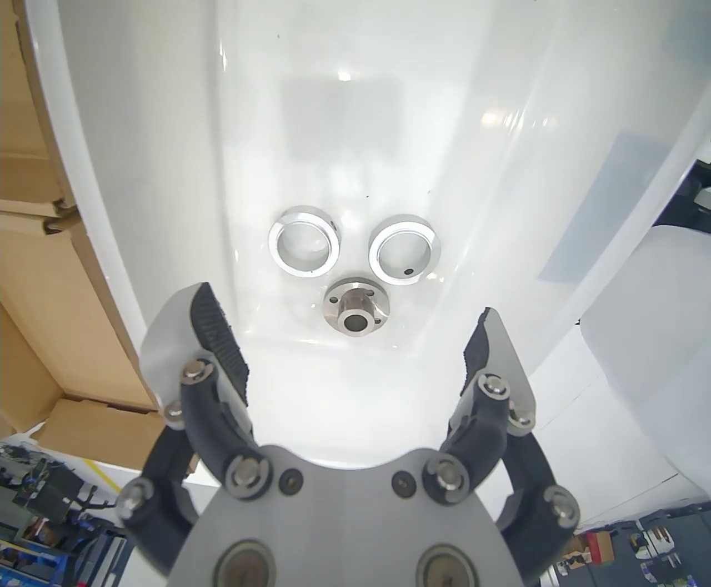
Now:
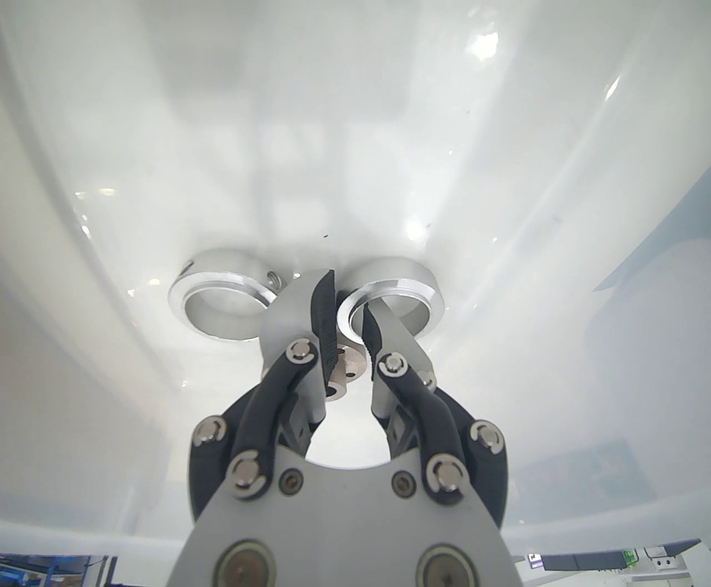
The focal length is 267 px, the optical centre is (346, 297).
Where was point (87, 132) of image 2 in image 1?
[250, 131]
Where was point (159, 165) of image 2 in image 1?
[282, 151]
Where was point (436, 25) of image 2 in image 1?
[425, 83]
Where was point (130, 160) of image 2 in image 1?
[268, 148]
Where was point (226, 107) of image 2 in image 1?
[324, 121]
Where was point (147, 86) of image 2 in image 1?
[287, 110]
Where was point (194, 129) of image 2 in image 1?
[305, 132]
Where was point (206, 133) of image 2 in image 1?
[311, 134]
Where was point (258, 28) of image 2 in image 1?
[344, 86]
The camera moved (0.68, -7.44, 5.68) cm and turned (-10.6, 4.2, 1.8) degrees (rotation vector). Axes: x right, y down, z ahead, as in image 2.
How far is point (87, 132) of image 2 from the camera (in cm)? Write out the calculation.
In image 1: (250, 131)
Lens distortion: too large to triangulate
Depth ~ 7.3 cm
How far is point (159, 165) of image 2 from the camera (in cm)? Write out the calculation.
In image 1: (282, 151)
Lens distortion: too large to triangulate
Depth ~ 8.3 cm
